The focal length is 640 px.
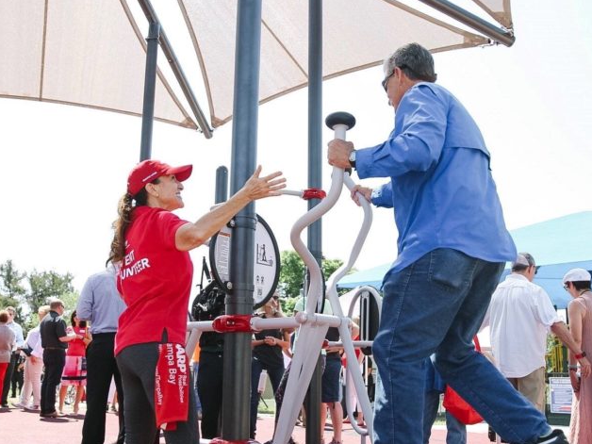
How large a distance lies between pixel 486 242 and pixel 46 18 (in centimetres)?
950

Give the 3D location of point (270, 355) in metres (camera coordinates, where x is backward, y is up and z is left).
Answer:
(-6.18, -1.32, 0.25)

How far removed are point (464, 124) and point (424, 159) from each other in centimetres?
33

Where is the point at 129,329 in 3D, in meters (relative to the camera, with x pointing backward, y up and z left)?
(-2.53, -0.43, 0.67)

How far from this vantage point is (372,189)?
3.13 meters

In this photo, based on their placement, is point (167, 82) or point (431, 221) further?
point (167, 82)

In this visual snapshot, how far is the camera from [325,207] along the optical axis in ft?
8.95

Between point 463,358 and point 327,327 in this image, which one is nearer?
point 463,358

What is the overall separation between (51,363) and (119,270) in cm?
846

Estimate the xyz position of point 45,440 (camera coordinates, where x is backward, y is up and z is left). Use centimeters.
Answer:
(-714, -252, 288)

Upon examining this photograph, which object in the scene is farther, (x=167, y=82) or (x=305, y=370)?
(x=167, y=82)

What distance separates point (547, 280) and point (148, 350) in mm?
10410

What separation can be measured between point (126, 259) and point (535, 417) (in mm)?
1770

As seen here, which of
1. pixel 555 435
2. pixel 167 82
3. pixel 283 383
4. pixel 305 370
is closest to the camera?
pixel 555 435

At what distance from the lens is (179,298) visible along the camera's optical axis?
8.45 feet

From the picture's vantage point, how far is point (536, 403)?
5.46 metres

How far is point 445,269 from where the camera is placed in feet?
7.69

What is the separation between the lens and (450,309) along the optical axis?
2.38 metres

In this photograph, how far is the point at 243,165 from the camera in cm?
366

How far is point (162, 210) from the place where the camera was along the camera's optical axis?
2690 millimetres

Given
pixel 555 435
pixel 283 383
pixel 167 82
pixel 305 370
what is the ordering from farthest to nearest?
pixel 167 82 > pixel 283 383 > pixel 305 370 > pixel 555 435

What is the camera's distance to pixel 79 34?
33.7 ft

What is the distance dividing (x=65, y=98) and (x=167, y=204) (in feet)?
29.9
